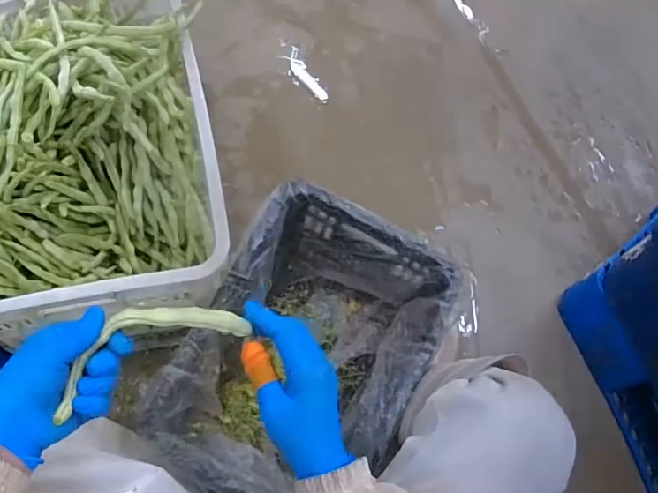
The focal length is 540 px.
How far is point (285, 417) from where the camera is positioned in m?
0.395

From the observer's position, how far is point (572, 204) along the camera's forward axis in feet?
3.098

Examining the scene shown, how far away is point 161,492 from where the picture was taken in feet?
1.547

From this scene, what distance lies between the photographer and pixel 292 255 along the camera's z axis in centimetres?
83.6

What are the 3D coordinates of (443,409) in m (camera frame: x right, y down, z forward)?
(0.110, 0.143, 0.477)

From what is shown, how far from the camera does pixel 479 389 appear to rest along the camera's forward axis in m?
0.469

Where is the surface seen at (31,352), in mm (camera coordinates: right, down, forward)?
(-209, 72, 337)

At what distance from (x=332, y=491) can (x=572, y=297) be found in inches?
24.98

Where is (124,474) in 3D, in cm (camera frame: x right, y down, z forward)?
(-19.6, 22.4, 47.2)

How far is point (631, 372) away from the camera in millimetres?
753

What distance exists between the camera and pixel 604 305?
0.772 meters

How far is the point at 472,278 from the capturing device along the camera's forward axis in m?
0.911

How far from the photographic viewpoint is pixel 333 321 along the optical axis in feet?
2.764
